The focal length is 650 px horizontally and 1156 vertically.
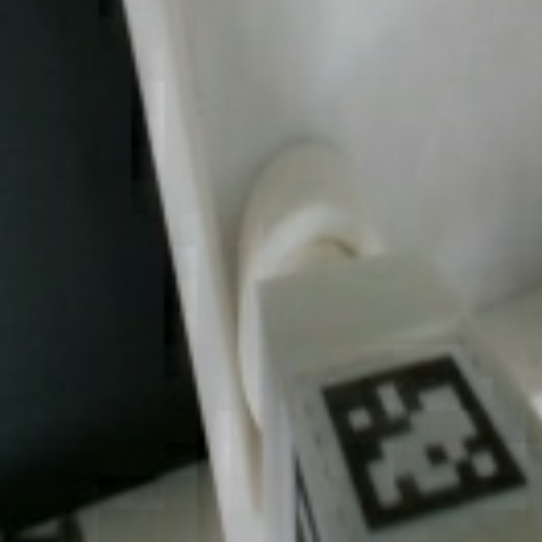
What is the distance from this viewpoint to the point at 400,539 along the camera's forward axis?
0.222ft

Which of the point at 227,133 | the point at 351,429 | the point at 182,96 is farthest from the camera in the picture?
the point at 227,133

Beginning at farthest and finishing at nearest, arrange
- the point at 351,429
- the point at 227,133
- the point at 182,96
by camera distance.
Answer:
the point at 227,133
the point at 182,96
the point at 351,429

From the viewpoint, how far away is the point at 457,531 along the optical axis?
0.229 ft

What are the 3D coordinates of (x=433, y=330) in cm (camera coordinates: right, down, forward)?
(2.5, 0.5, 10.0)

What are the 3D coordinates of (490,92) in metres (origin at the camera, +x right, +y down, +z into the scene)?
(0.051, -0.023, 0.147)

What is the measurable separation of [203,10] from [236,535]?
6.4cm

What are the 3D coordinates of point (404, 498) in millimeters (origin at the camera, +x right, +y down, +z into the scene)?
(16, 15, 76)

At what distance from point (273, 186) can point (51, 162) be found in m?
0.050

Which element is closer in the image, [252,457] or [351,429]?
[351,429]

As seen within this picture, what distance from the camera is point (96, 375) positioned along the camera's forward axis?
6.26 inches

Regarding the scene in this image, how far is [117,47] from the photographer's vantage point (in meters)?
0.143

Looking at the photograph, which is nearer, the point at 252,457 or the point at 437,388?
the point at 437,388

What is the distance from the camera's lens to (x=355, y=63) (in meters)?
0.144

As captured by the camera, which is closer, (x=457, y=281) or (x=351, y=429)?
(x=351, y=429)

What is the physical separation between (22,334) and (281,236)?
6.5 centimetres

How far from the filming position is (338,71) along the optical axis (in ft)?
0.473

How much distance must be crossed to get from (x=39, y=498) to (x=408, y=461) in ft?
0.370

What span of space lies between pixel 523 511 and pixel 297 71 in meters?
0.087

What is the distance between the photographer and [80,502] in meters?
0.166

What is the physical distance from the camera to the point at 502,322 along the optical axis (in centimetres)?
15.2

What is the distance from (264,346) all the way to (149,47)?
39 mm

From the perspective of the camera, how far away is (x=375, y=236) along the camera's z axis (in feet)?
0.446
